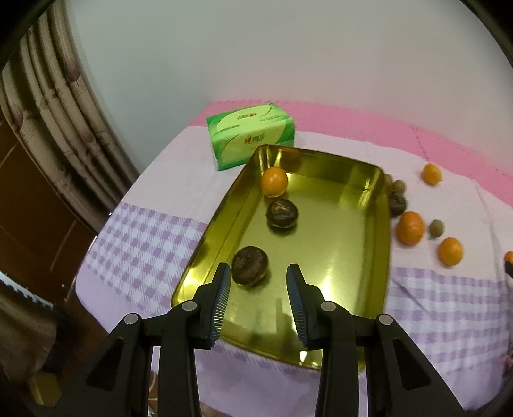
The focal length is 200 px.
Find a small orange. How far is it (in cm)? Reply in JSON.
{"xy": [274, 181], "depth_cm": 24.6}
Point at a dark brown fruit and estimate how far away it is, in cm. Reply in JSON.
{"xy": [249, 265], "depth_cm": 18.6}
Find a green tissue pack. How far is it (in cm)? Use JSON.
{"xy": [251, 138], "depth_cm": 28.4}
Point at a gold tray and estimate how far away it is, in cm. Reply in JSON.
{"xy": [374, 289], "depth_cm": 16.2}
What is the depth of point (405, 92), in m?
0.302
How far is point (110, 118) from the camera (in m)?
0.678
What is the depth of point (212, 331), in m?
0.067
